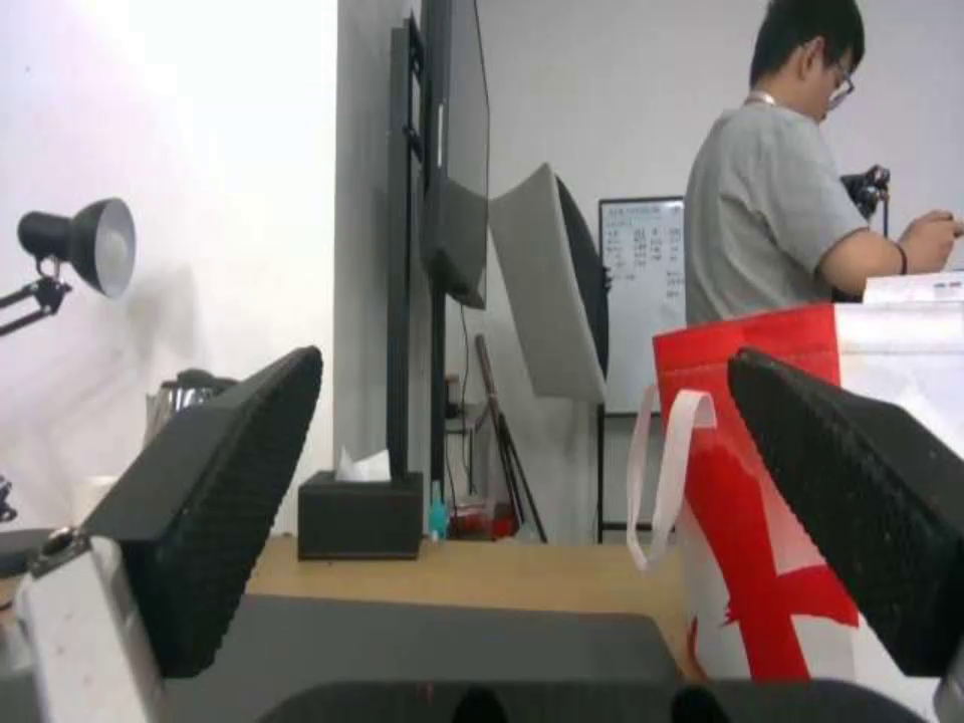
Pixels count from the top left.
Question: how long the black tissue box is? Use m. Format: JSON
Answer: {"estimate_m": 0.205}

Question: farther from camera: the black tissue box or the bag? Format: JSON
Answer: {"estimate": "black tissue box"}

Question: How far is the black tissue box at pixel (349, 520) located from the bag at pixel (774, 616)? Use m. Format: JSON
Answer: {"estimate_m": 0.646}

